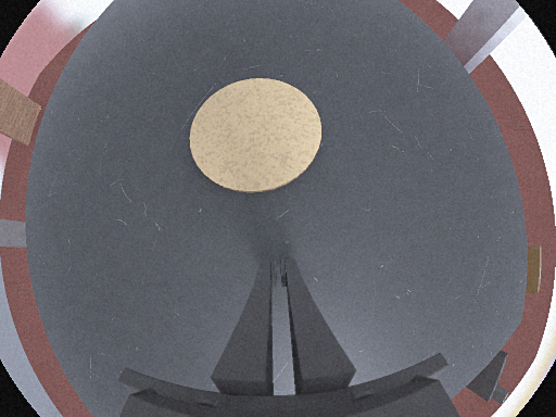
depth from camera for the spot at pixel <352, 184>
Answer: around 0.123 metres
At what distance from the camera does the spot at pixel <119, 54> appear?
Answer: around 0.148 metres
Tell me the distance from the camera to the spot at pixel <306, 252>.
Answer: around 0.117 metres
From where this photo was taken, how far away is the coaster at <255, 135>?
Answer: around 0.122 metres
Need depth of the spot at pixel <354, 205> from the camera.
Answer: around 0.121 metres
